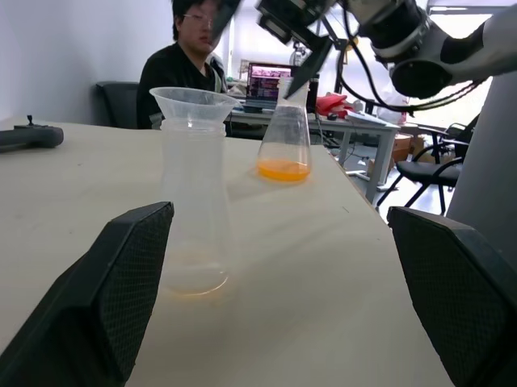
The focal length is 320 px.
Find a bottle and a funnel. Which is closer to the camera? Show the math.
Bottle: pixel (284, 153), depth: about 50.3 cm
Funnel: pixel (178, 102), depth: about 18.7 cm
Compare the depths: 18.7 < 50.3
Closer to the camera: funnel
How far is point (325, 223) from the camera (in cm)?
39.9
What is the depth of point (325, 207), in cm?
44.8
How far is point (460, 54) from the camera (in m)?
0.352
